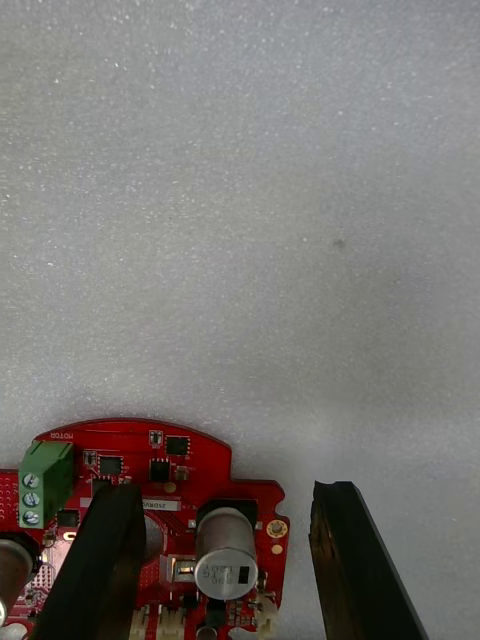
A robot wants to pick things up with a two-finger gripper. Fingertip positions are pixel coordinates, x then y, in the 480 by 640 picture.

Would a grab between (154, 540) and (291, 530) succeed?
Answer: Yes

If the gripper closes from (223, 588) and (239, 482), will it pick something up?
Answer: Yes

